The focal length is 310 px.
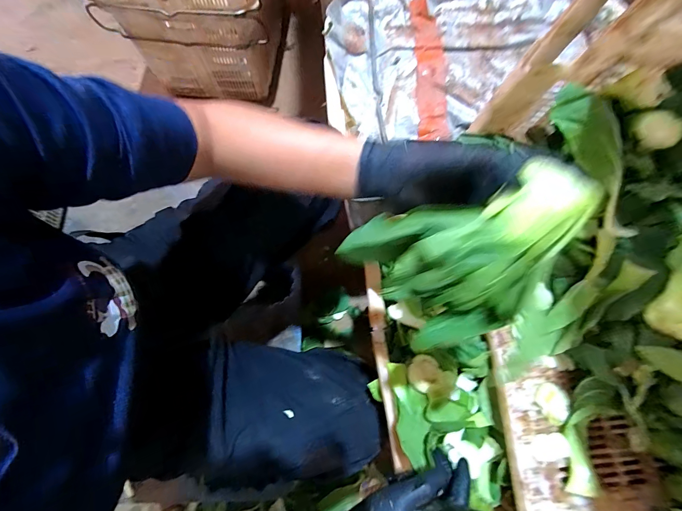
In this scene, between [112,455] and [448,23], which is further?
[448,23]

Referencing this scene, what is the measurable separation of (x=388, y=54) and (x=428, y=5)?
160 millimetres

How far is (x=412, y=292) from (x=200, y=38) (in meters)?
1.131

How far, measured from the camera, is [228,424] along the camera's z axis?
458 millimetres

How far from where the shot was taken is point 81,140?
0.621 ft

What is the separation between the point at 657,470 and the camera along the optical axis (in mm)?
439

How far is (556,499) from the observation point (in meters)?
0.399

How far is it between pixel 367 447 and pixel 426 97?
672mm

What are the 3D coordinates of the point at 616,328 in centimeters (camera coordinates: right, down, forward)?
(35.8, 9.6, 40.9)

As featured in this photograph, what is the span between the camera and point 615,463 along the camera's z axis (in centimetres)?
43.3

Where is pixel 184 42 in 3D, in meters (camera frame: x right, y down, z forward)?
(-0.506, -0.688, 1.015)

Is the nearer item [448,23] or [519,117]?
[519,117]

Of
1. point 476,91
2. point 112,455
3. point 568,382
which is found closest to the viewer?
point 112,455

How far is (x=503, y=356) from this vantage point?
0.450 metres

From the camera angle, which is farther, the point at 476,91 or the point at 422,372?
the point at 476,91

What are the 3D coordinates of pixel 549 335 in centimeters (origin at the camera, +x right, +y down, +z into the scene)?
(29.2, 11.2, 43.9)

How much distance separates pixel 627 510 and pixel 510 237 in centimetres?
46.5

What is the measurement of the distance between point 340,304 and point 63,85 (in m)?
0.847

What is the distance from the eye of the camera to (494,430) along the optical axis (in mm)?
469

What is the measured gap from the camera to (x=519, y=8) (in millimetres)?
710

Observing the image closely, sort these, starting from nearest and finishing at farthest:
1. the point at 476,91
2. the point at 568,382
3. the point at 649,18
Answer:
the point at 649,18
the point at 568,382
the point at 476,91

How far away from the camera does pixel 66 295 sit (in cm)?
19.7

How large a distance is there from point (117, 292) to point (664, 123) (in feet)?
1.954
